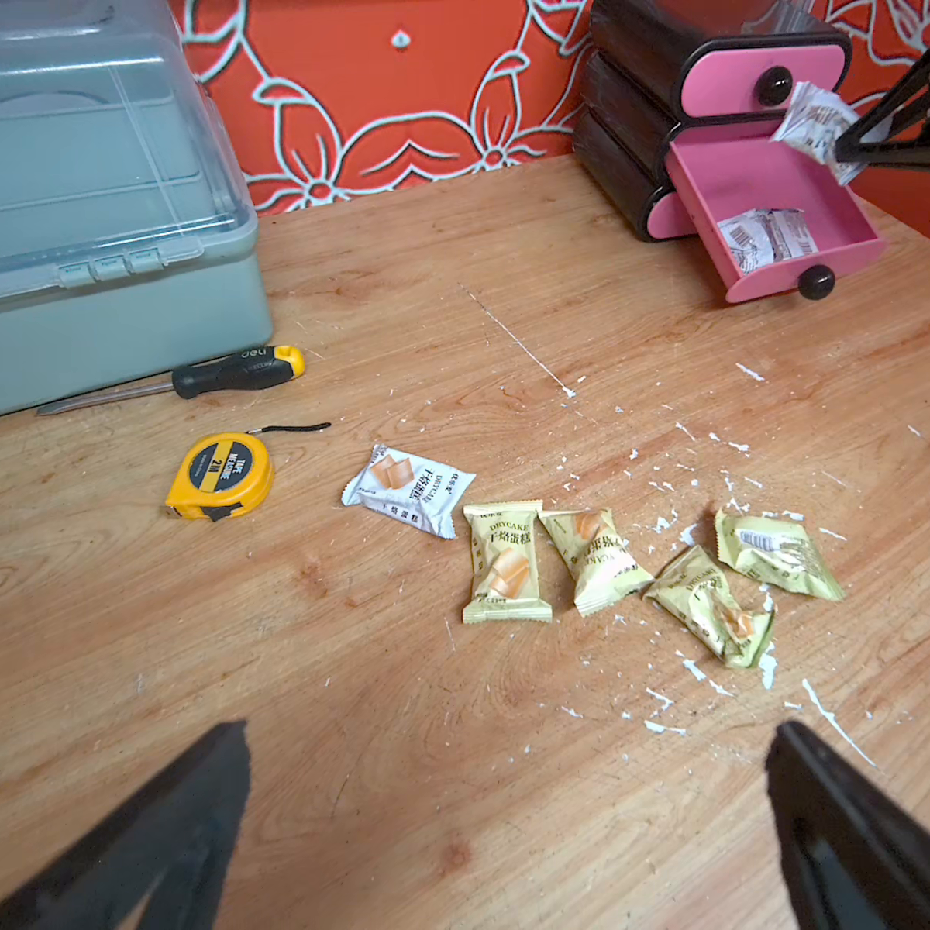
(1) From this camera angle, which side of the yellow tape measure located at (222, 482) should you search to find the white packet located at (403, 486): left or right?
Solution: right
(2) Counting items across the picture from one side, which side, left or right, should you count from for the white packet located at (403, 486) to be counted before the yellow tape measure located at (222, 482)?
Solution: right
